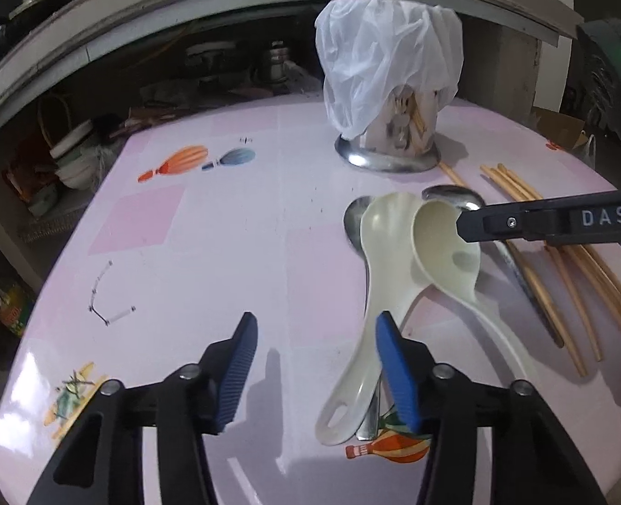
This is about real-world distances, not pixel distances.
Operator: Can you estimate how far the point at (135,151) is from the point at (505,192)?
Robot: 483 mm.
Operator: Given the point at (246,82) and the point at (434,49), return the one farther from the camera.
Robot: The point at (246,82).
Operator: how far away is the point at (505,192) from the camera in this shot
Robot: 232 mm.
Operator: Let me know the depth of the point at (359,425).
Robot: 113 mm.
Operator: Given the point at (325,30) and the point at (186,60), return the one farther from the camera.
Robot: The point at (186,60).
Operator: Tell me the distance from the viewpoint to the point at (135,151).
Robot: 346 mm.
